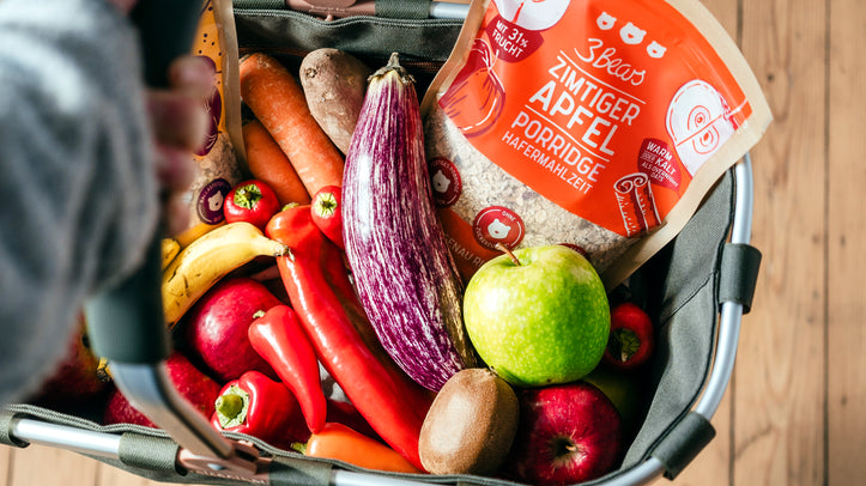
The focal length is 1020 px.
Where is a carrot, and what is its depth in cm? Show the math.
Location: (290, 121)
Endpoints: (248, 55), (333, 186)
Size in pixels = √((333 − 248)² + (186 − 55)²) = 156 px
Actual size ≈ 9.3 cm
Distance from the camera = focal length × actual size ÷ size in pixels = 1020 × 9.3 ÷ 156 = 60.8 cm
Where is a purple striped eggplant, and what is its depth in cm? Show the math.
Location: (400, 237)
Endpoints: (374, 76), (433, 389)
Size in pixels = √((433 − 374)² + (389 − 76)²) = 319 px
Actual size ≈ 17.4 cm
Distance from the camera = focal length × actual size ÷ size in pixels = 1020 × 17.4 ÷ 319 = 55.6 cm
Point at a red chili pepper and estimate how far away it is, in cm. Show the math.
Location: (346, 333)
Endpoints: (280, 212), (419, 467)
Size in pixels = √((419 − 280)² + (467 − 212)²) = 290 px
Actual size ≈ 16.5 cm
Distance from the camera = focal length × actual size ÷ size in pixels = 1020 × 16.5 ÷ 290 = 58.0 cm
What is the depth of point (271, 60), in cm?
61.5
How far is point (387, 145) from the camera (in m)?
0.555
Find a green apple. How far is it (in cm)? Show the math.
Location: (538, 315)
Endpoints: (464, 290), (607, 340)
Size in pixels = √((607 − 464)² + (340 − 290)²) = 151 px
Actual size ≈ 7.8 cm
Distance from the camera = focal length × actual size ÷ size in pixels = 1020 × 7.8 ÷ 151 = 52.7 cm
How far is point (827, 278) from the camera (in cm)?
77.8
